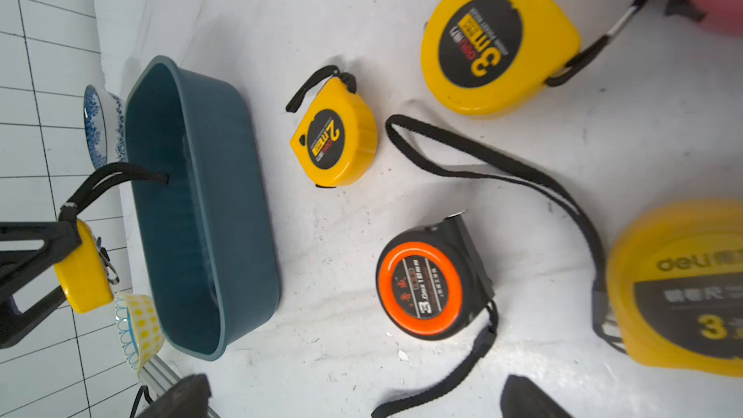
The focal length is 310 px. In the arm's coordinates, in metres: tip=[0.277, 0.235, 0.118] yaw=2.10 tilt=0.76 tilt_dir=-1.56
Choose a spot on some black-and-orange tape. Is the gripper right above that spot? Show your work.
Black-and-orange tape: at (432, 276)
Where the gripper would land: (448, 318)
Offset right in the image ≈ -0.009 m
Offset up in the image ≈ 0.017 m
Image right, in the arm's axes = (cos(yaw), sin(yaw)) = (cos(2.10), sin(2.10)) = (-0.505, 0.863)
Image up, in the arm's axes = (-sin(yaw), cos(yaw)) = (-0.863, -0.505)
Move = offset right · image right + offset up · image up = -0.009 · (-0.505, 0.863) + 0.017 · (-0.863, -0.505) = (-0.010, -0.016) m
Target = tip + move = (0.277, 0.235) + (-0.010, -0.016) = (0.267, 0.219) m
Distance to move = √((-0.010)² + (-0.016)²) = 0.019 m
Lined up (within 0.02 m)? 0.019 < 0.02, so yes
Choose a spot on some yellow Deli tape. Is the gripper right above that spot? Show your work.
Yellow Deli tape: at (707, 290)
Where the gripper would land: (448, 318)
Offset right in the image ≈ 0.083 m
Offset up in the image ≈ 0.028 m
Image right, in the arm's axes = (cos(yaw), sin(yaw)) = (cos(2.10), sin(2.10)) = (-0.505, 0.863)
Image up, in the arm's axes = (-sin(yaw), cos(yaw)) = (-0.863, -0.505)
Move = offset right · image right + offset up · image up = 0.083 · (-0.505, 0.863) + 0.028 · (-0.863, -0.505) = (-0.066, 0.057) m
Target = tip + move = (0.277, 0.235) + (-0.066, 0.057) = (0.211, 0.292) m
Distance to move = √((-0.066)² + 0.057²) = 0.087 m
Lined up (within 0.02 m)? 0.087 ≥ 0.02, so no
